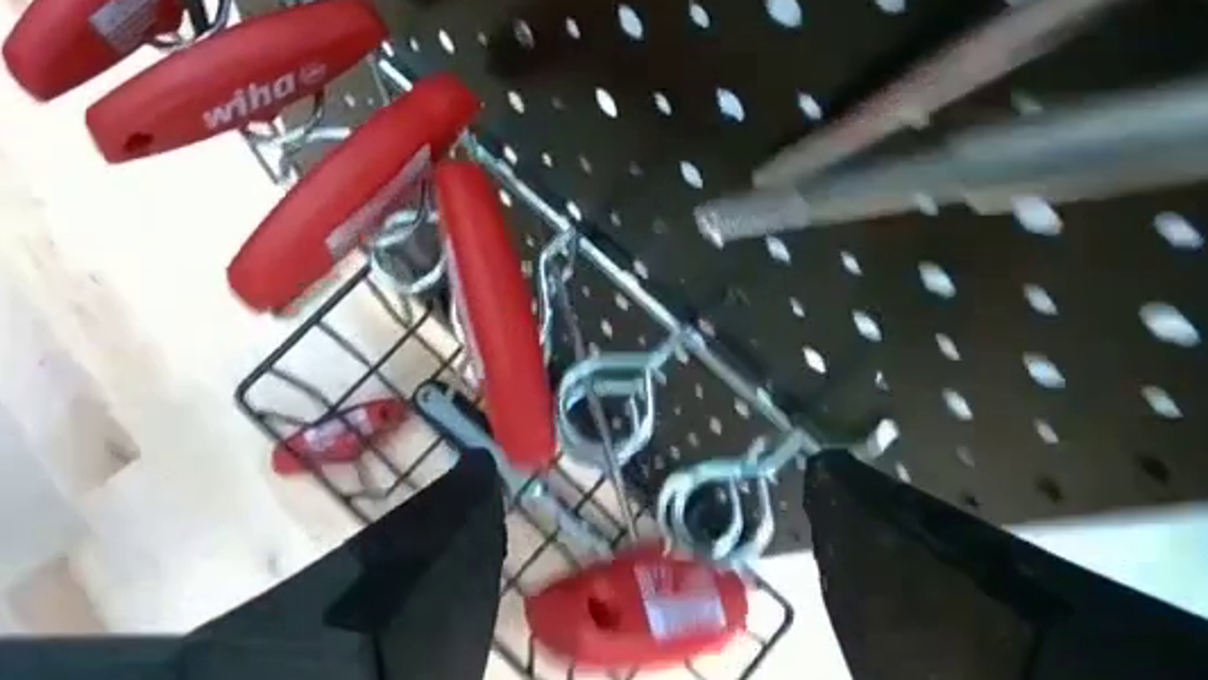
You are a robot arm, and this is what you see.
Estimate the actual length of the red screwdriver handle at (236, 78). I need it in m.
Answer:
0.07 m.
Give me the depth of the red screwdriver handle at (236, 78). I need it in m.
Answer:
0.17 m.
